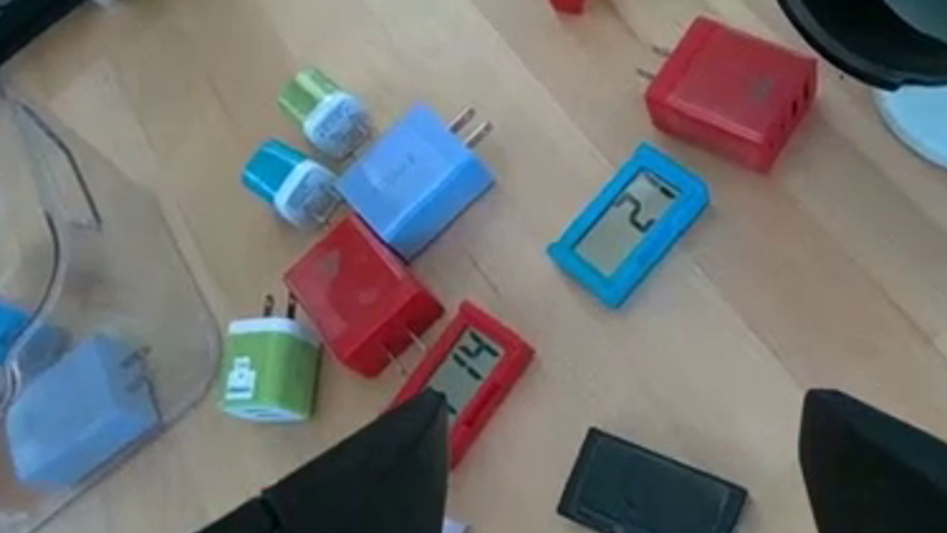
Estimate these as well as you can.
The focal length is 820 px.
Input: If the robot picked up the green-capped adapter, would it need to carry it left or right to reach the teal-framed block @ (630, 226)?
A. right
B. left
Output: A
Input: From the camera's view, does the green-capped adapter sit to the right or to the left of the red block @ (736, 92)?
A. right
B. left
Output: B
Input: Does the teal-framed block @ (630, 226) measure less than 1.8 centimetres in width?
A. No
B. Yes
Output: A
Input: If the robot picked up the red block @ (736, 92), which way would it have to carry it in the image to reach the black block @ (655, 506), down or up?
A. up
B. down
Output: B
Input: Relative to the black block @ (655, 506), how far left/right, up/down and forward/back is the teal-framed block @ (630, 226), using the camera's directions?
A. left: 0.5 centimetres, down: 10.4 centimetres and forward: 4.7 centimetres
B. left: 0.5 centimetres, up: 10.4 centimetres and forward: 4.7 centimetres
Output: B
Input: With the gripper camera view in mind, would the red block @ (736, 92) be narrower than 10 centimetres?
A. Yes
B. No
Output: A
